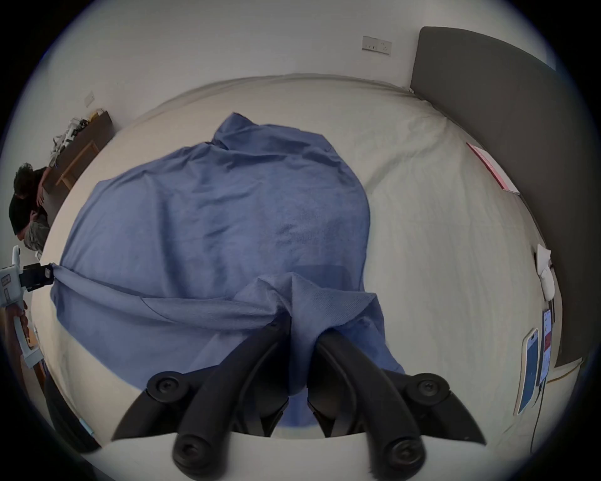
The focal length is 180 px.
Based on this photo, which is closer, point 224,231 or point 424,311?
point 424,311

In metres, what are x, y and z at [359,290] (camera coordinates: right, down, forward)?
(0.053, 0.045, 0.151)

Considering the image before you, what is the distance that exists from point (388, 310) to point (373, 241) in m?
0.07

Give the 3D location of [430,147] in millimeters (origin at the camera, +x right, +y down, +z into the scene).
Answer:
(290, -208, 292)

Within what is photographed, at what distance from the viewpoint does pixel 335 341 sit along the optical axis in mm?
74

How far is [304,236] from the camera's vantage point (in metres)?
0.17

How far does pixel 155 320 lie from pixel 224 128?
1.010 ft

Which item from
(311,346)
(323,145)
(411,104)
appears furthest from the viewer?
(411,104)

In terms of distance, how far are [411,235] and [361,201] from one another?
0.07m

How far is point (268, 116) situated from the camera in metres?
0.35

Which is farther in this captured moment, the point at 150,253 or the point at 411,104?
the point at 411,104

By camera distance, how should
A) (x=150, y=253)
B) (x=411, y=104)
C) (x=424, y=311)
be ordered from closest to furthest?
(x=424, y=311)
(x=150, y=253)
(x=411, y=104)

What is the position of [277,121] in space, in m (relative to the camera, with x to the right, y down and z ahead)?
(-0.050, -0.262, 0.330)

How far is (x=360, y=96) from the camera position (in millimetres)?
465

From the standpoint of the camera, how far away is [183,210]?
19.7cm

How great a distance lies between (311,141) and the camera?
9.61 inches

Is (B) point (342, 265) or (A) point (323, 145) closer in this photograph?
(B) point (342, 265)

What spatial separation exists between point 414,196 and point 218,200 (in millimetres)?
264

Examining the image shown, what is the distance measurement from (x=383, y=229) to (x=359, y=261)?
0.05 metres

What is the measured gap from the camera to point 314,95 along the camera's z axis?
0.45 meters

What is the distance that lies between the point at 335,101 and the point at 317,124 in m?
0.21

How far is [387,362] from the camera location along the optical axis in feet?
0.37

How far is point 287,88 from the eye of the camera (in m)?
0.51
